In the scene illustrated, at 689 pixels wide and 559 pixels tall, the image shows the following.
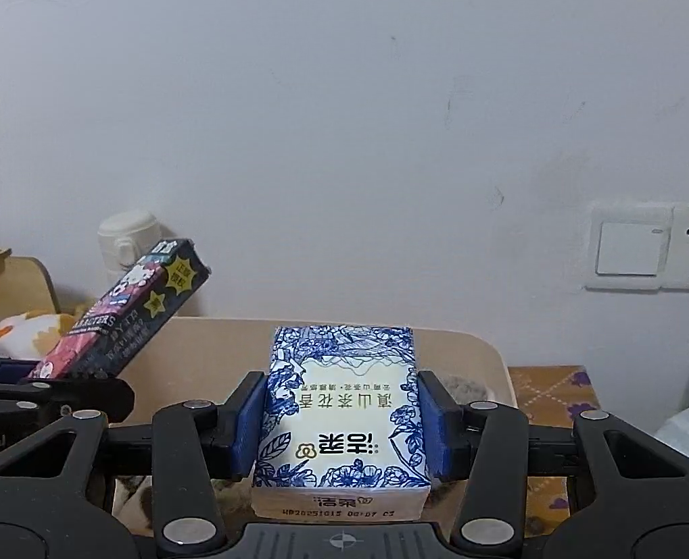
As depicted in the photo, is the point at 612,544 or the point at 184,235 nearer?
the point at 612,544

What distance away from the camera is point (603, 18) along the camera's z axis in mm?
360

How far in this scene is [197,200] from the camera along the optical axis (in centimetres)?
49.3

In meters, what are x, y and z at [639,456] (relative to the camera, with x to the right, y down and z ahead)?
(0.053, 0.032, 0.075)

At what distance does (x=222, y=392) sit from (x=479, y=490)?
37.1cm

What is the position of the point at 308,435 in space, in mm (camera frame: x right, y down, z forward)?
(-9, 40, 125)

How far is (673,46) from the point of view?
35.4 cm

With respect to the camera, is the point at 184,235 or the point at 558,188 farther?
the point at 184,235

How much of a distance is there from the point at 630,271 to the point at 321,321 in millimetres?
319

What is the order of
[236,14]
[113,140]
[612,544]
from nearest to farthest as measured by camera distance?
[612,544]
[236,14]
[113,140]

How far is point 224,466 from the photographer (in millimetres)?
99

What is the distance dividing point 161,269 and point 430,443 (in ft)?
0.508

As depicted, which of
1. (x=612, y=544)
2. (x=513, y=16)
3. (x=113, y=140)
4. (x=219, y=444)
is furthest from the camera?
(x=113, y=140)

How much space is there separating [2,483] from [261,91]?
0.434 m

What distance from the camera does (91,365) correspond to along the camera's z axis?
192 millimetres

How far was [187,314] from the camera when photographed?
0.550 metres

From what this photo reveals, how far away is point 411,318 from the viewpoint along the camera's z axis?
1.659 ft

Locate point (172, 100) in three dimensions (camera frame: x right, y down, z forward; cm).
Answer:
(-16.9, -17.5, 45.5)

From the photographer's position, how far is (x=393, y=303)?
50.3 cm

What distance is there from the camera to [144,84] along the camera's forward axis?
452 mm

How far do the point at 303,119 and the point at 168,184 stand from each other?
0.524 ft

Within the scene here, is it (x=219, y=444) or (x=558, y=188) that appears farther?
(x=558, y=188)

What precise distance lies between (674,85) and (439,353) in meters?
0.331
